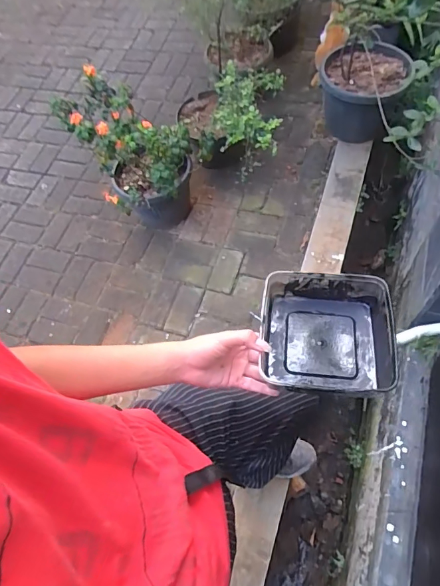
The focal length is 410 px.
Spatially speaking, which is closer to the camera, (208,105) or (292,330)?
(292,330)

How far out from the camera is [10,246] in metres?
1.850

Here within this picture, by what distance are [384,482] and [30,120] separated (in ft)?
7.973

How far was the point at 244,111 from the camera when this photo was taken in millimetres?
1327

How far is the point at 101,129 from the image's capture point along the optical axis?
1.222 metres

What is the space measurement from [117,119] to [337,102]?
2.806 ft

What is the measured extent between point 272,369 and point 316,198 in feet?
4.652

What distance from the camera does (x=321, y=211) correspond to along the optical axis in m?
1.528

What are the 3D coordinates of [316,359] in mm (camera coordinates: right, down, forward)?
(127, 87, 537)

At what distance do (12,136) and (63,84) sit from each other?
446 millimetres

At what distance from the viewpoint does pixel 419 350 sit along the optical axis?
1.264 meters

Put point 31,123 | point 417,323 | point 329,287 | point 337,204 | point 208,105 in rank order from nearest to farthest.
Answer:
point 329,287 < point 417,323 < point 337,204 < point 208,105 < point 31,123

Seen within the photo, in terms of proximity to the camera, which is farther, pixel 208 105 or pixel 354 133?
pixel 208 105

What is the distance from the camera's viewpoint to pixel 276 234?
1.752m

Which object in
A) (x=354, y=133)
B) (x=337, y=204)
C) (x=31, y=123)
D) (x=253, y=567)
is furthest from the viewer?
(x=31, y=123)

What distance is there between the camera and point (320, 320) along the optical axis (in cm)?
56.8

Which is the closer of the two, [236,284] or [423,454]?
[423,454]

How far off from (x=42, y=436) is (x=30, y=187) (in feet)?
6.619

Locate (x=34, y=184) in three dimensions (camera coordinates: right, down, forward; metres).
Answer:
(-0.935, -0.547, 2.050)

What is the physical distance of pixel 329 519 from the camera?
1570mm

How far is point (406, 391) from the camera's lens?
124.5cm

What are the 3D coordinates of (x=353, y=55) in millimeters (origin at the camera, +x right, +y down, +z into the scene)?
(515, -918, 1573)

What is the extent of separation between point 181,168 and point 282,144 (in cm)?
61.9
